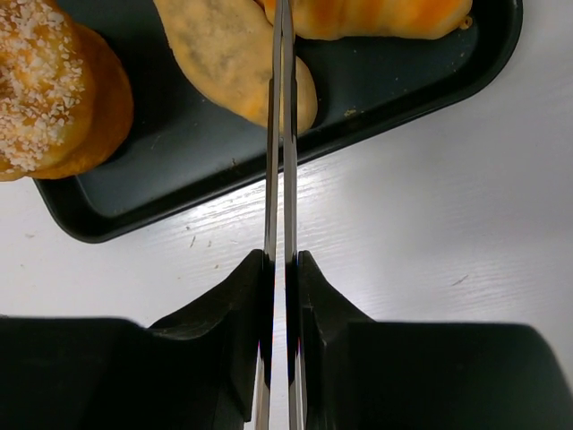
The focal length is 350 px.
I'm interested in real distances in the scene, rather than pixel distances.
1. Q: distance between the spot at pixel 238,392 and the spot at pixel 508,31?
around 0.206 m
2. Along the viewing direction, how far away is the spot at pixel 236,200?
around 0.261 m
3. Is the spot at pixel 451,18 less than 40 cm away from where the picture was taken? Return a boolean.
true
